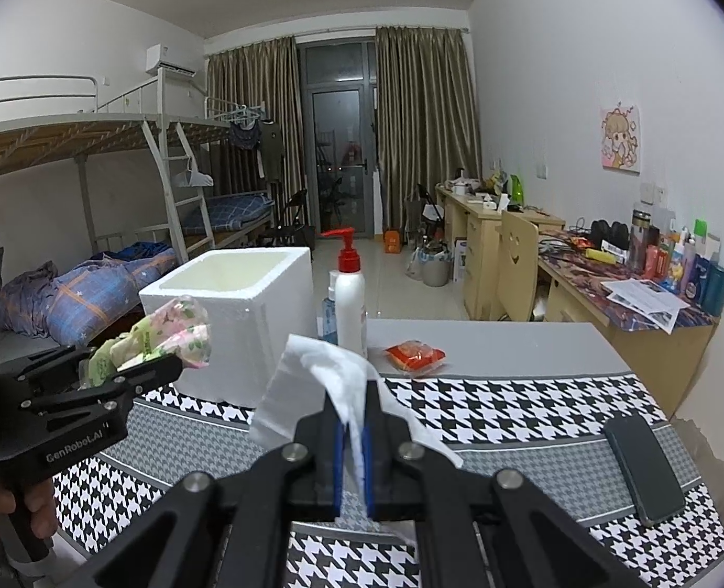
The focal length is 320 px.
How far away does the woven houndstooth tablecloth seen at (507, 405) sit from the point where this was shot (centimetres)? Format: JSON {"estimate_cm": 36.4}
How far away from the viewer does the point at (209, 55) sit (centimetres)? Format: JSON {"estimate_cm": 305.0}
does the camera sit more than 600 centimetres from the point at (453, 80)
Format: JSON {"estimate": false}
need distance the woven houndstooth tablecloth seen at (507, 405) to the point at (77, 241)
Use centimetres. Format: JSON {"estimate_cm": 286.1}
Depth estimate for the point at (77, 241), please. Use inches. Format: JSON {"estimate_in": 69.5}
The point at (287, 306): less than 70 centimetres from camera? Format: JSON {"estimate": true}
